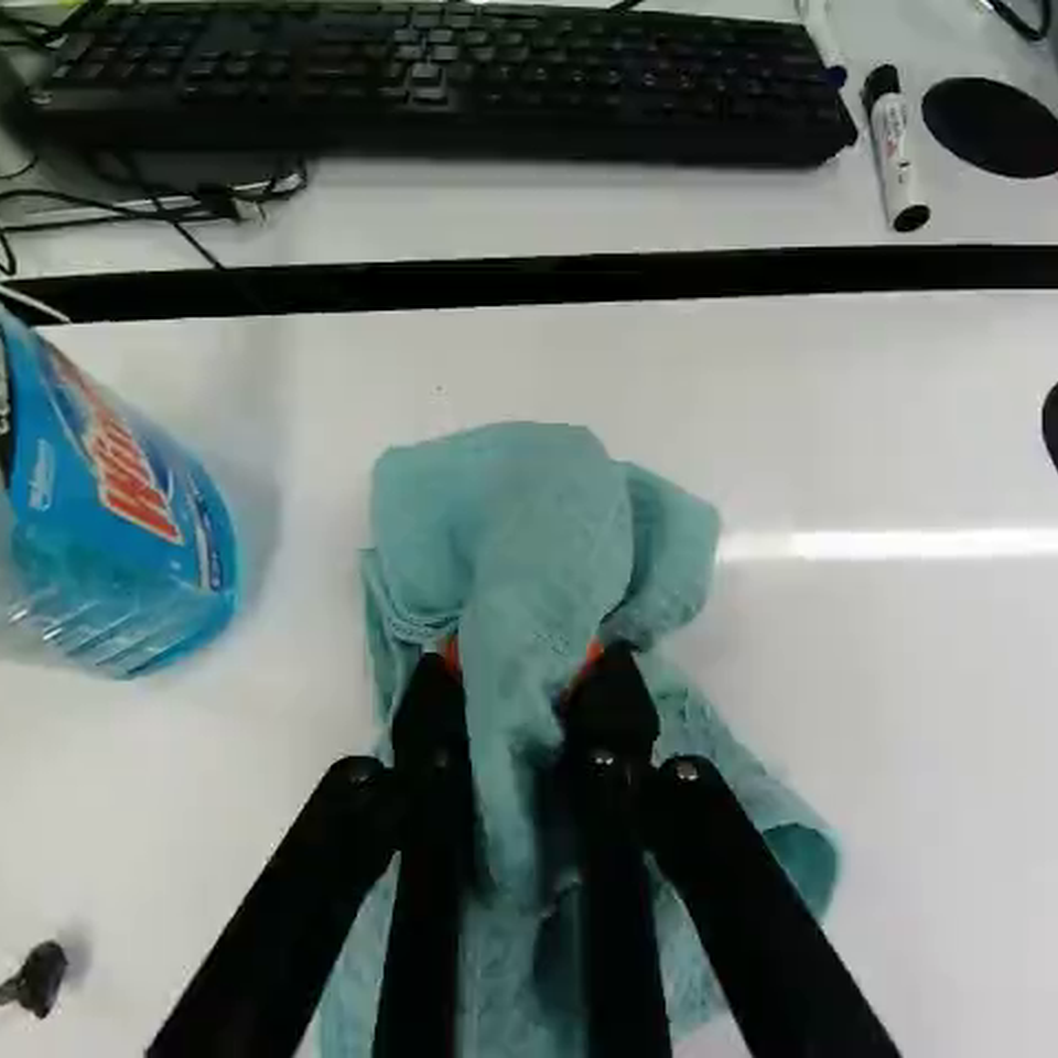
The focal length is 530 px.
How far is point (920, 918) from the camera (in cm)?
17.8
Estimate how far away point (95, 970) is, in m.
0.174
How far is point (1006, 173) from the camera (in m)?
0.289
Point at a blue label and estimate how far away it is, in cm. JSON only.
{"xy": [124, 499], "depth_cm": 15.5}
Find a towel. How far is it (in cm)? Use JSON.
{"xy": [543, 532], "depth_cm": 13.6}
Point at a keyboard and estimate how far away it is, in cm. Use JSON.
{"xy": [455, 84], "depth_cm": 26.9}
